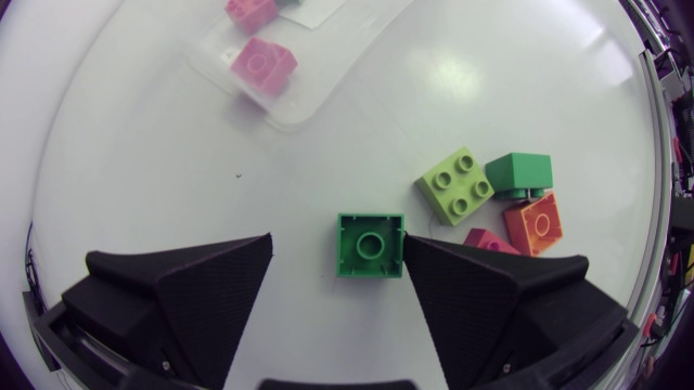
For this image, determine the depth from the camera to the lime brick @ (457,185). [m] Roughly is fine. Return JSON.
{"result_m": 0.11}

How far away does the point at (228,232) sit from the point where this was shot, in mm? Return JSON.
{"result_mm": 141}

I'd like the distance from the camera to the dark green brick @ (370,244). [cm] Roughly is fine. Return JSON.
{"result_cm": 12}

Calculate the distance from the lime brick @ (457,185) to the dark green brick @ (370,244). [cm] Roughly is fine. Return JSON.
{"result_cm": 5}

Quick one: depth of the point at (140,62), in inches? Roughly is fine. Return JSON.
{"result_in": 7}

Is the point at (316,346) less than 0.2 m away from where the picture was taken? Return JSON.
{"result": true}

